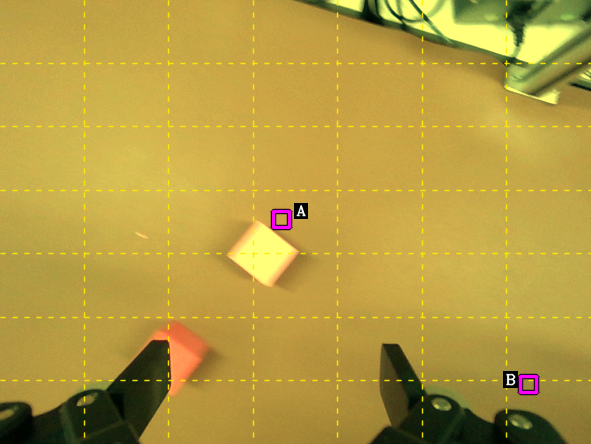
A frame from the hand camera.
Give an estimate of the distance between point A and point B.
44.3 centimetres.

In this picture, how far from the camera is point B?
53.0 centimetres.

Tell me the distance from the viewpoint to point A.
52.7 centimetres.

